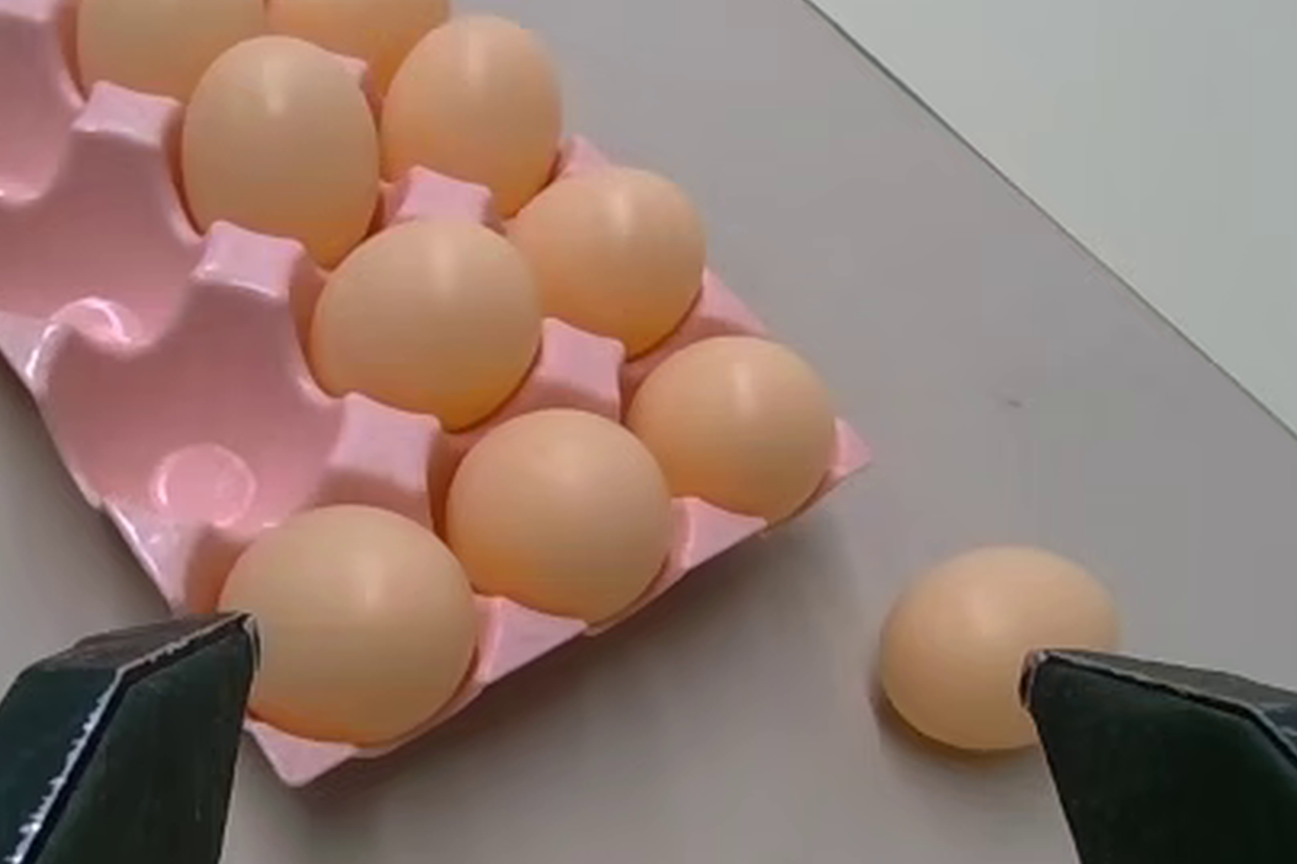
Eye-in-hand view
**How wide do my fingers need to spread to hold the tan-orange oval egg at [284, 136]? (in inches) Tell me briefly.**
The tan-orange oval egg at [284, 136] is approximately 1.5 in in width.

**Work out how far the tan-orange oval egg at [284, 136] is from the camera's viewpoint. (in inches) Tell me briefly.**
The tan-orange oval egg at [284, 136] lies at roughly 9.5 in from the camera.

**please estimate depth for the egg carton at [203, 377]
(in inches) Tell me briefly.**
Measured from the camera, the egg carton at [203, 377] is 9.1 in away.

